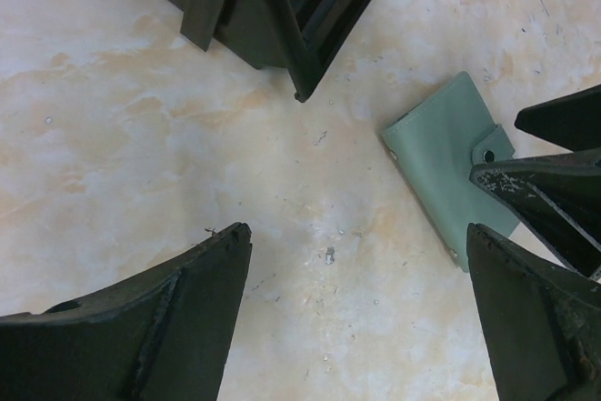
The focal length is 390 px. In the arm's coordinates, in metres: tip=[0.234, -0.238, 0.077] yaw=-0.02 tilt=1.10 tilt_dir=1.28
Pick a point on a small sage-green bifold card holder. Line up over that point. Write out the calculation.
Small sage-green bifold card holder: at (445, 137)
Going straight down, the gripper lands at: (300, 237)
Error right in the picture ≈ 0.082 m
Error up in the picture ≈ 0.059 m
Picture right, in the arm's axes = (cos(yaw), sin(yaw)) = (cos(-0.02), sin(-0.02)) = (1.000, -0.020)
Picture up, in the arm's axes = (-sin(yaw), cos(yaw)) = (0.020, 1.000)
Move = error right × picture right + error up × picture up = 0.082 × (1.000, -0.020) + 0.059 × (0.020, 1.000) = (0.083, 0.057) m
Target = tip + move = (0.234, -0.238) + (0.083, 0.057) = (0.317, -0.181) m
Distance to move = √(0.083² + 0.057²) = 0.101 m
Already lined up (within 0.02 m)? 0.101 ≥ 0.02, so no
